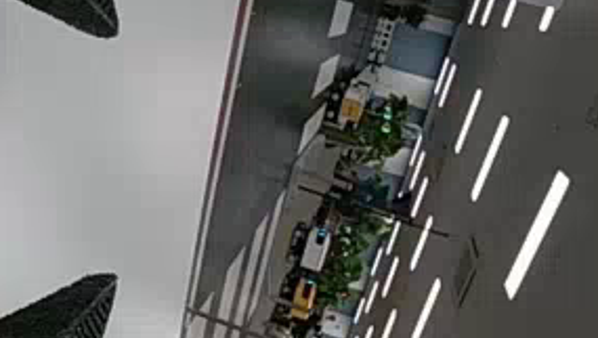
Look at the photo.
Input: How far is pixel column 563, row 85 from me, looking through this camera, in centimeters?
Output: Roughly 453.1 cm from the viewpoint.
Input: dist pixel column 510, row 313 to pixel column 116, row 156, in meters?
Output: Around 4.546 m.
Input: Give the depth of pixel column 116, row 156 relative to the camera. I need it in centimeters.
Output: Maybe 38.7 cm.
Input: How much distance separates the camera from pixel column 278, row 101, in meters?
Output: 4.614 m.
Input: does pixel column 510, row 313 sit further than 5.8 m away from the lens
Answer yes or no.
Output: no
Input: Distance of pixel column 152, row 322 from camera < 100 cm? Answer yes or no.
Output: yes
